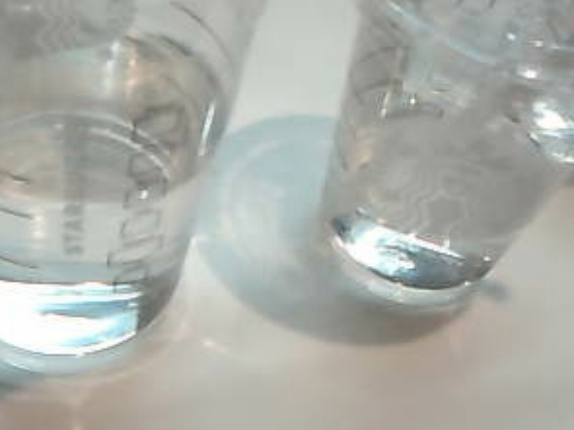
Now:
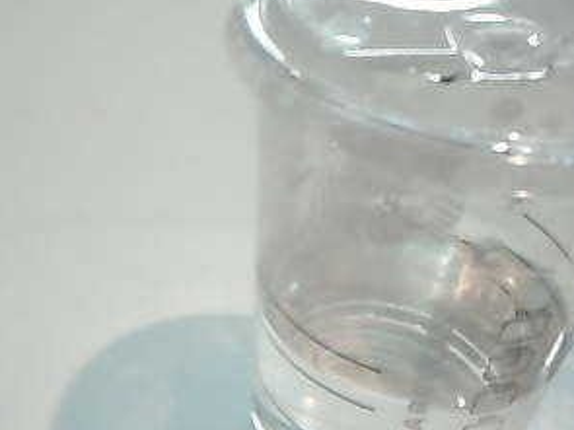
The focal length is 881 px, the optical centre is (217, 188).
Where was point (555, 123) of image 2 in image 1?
out of view
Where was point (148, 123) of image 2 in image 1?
out of view
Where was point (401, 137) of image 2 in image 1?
out of view
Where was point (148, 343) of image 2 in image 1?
out of view
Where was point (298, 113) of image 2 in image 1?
out of view
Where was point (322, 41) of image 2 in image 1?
out of view
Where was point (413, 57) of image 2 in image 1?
out of view
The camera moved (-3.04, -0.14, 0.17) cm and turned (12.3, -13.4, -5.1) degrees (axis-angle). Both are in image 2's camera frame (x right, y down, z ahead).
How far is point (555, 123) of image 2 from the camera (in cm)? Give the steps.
Same point in image 1: out of view, so can't triangulate
Depth ≈ 14.6 cm
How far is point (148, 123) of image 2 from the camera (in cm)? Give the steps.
Same point in image 1: out of view, so can't triangulate
Depth ≈ 41.2 cm
